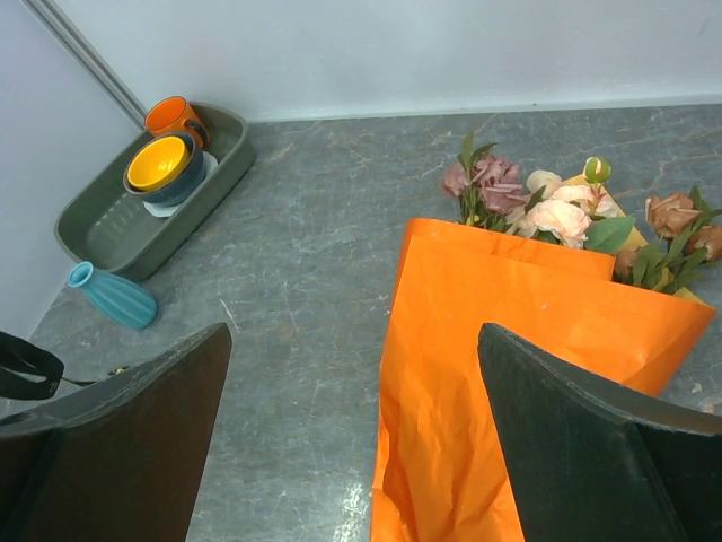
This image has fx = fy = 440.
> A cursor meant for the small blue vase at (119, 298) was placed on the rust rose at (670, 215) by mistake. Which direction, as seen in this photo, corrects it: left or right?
left
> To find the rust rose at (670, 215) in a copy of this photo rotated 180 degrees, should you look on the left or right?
left
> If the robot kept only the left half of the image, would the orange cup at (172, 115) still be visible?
yes
